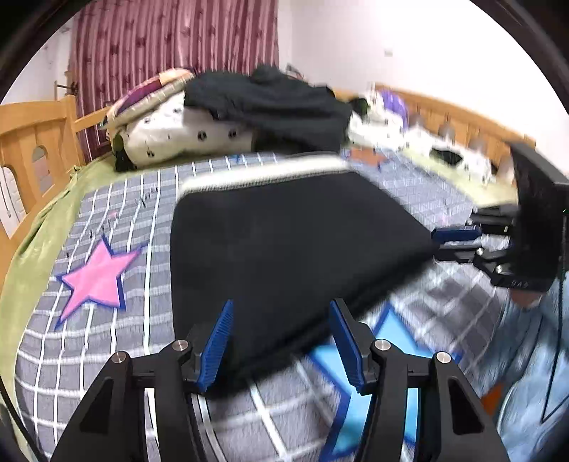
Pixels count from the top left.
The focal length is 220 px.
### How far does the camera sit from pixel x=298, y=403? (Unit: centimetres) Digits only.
13.1

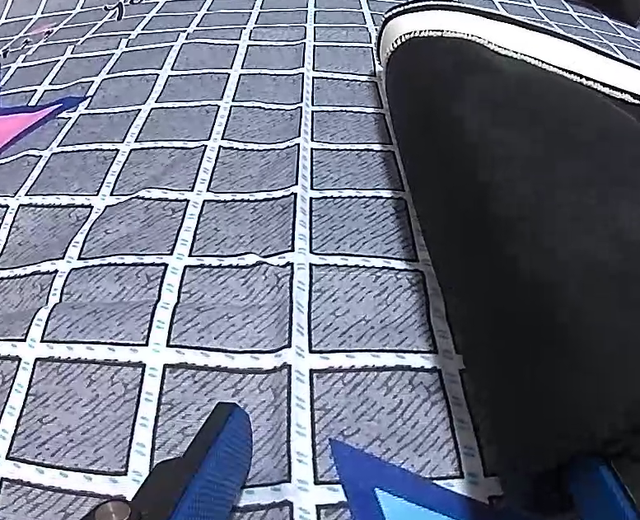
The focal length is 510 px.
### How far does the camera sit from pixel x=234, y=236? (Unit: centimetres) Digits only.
17.5

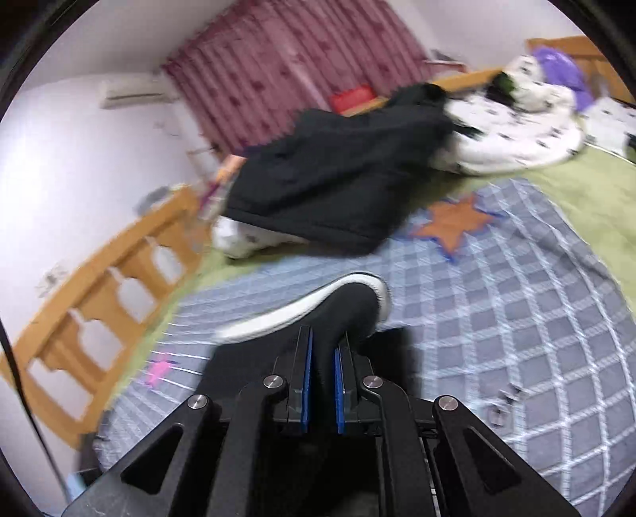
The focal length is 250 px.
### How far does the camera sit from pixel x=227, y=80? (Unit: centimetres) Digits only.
177.5

